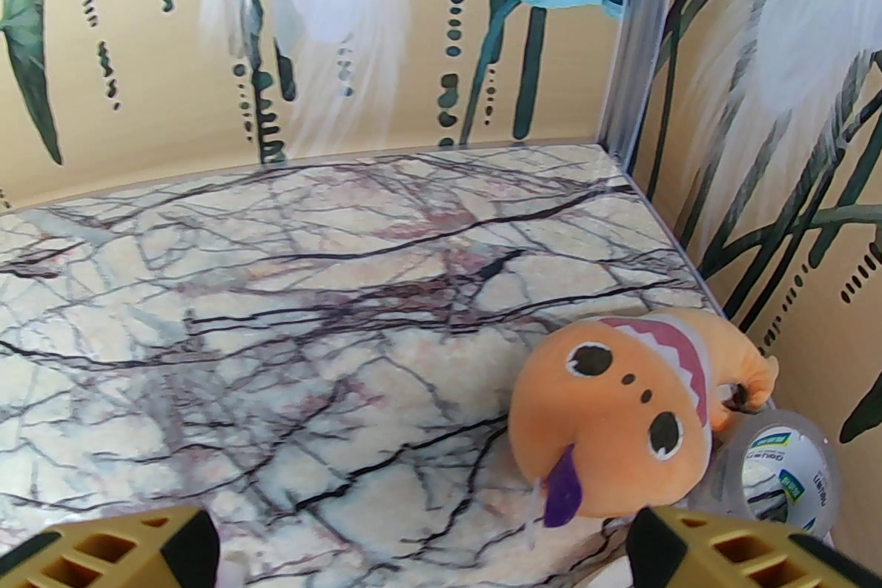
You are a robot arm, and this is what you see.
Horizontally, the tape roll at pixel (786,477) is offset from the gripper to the right.
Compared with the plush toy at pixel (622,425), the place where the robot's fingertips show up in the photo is lower.
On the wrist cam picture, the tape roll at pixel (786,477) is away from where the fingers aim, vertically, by 16.2 centimetres down.
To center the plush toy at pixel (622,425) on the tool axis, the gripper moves 8.7 centimetres right and 7.6 centimetres down.
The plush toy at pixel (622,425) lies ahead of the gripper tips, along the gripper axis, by 9.1 centimetres.
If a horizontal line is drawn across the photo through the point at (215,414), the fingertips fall below it.
